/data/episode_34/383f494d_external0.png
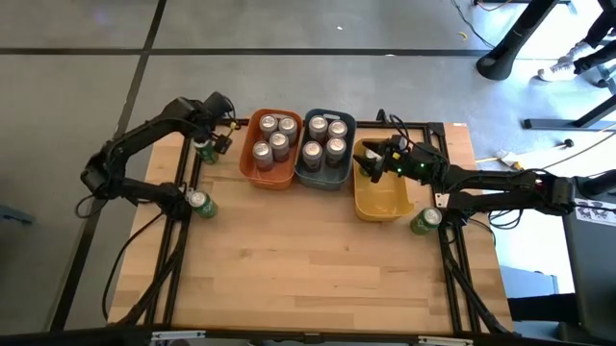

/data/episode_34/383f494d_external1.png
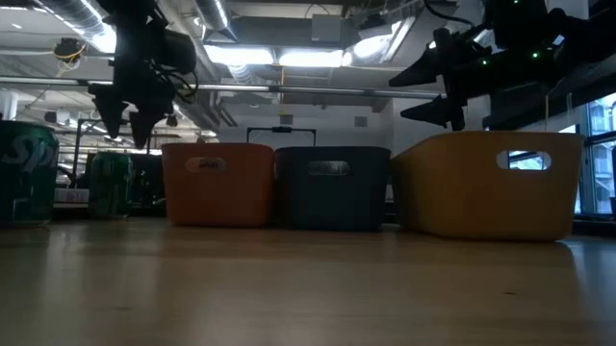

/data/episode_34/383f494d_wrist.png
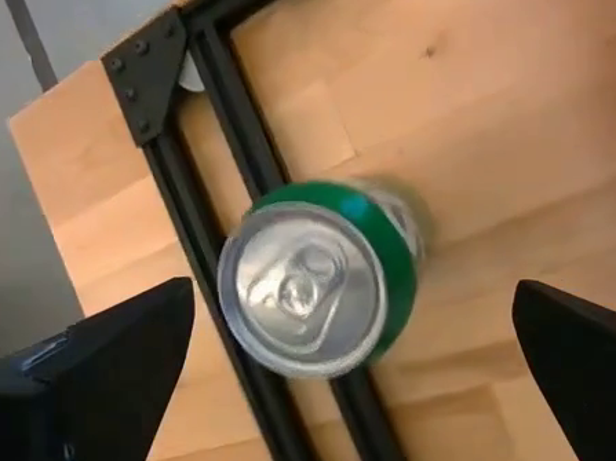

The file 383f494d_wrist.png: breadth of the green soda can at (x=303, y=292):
6.5 centimetres
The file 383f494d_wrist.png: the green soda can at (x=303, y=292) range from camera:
13.6 centimetres
